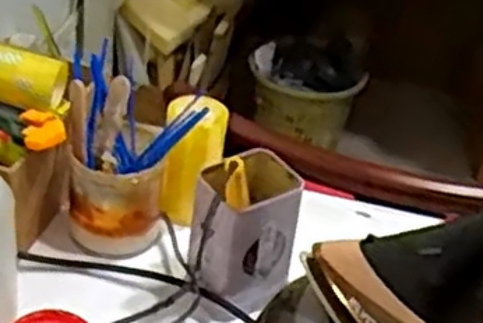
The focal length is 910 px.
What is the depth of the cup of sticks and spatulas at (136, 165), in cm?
80.3
